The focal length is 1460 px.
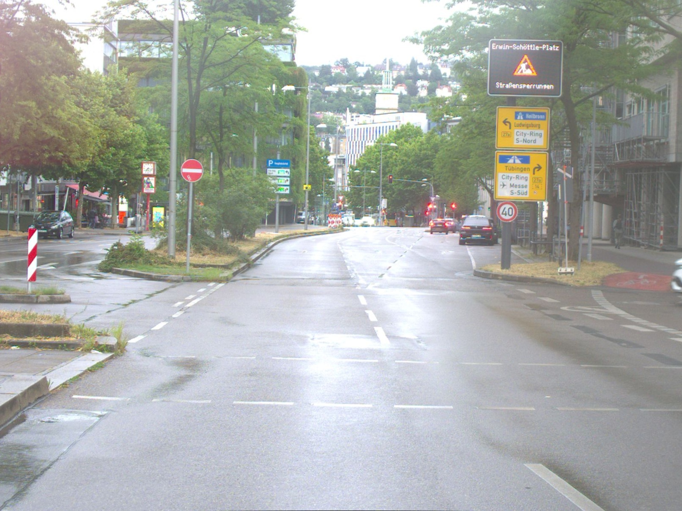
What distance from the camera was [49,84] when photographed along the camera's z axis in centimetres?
7203

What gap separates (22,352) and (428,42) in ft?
111

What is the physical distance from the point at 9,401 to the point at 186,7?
3449 cm

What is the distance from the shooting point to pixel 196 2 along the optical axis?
1834 inches

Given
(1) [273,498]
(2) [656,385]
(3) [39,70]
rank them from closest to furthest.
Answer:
(1) [273,498]
(2) [656,385]
(3) [39,70]

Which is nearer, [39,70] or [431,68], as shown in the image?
[431,68]

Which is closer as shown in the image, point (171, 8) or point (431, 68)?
point (431, 68)

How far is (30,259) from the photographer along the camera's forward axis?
27646 millimetres

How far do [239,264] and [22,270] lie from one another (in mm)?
15259

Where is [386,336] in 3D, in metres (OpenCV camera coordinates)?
(0.62, 1.08, 19.78)

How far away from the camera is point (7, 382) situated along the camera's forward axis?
12029 mm

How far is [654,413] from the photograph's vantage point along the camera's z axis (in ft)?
40.3

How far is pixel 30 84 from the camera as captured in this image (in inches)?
2926

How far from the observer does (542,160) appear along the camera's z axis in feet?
137

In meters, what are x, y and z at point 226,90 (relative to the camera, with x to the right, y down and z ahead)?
(-4.42, -6.37, 56.48)

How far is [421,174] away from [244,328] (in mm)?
21617

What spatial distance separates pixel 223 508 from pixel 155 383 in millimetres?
5995

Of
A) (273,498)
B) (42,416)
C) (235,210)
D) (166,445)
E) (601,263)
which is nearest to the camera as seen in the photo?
(273,498)

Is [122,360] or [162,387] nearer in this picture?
[162,387]

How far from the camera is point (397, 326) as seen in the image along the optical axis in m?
21.7

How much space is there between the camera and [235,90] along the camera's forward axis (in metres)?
56.6

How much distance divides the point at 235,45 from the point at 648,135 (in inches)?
1107

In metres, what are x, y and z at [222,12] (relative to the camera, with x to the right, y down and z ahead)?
(-3.77, -7.72, 46.60)
